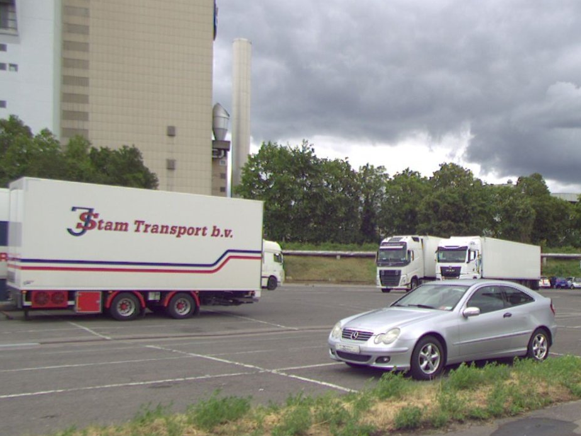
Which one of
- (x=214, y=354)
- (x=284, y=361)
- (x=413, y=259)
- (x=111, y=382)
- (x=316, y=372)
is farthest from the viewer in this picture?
(x=413, y=259)

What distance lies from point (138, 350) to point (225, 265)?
9069 millimetres

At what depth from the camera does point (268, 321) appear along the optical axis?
20.8m

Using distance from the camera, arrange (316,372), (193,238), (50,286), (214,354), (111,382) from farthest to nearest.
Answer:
(193,238), (50,286), (214,354), (316,372), (111,382)

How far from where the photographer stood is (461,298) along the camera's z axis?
29.6ft

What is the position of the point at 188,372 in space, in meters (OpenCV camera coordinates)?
(-1.50, 2.21, 9.45)

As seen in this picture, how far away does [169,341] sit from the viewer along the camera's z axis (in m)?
14.9

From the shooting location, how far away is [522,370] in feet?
25.3

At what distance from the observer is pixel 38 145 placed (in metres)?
81.1

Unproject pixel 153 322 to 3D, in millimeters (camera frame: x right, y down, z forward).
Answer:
(-4159, 3117, 19748)

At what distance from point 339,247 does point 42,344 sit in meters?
64.2

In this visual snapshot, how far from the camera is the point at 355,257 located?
251 feet

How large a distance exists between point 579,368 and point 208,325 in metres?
13.1

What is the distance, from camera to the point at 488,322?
30.2 ft

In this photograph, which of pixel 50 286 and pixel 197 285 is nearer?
pixel 50 286

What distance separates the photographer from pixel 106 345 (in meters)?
14.2

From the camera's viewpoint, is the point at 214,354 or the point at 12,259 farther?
the point at 12,259

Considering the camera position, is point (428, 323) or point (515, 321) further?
point (515, 321)

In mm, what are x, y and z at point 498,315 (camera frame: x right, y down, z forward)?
(3254, 1466, 9378)

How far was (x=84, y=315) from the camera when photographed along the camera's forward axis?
21.0 metres

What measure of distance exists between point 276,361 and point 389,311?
2225 millimetres

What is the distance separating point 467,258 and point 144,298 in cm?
2525

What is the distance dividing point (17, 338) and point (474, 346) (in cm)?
1158
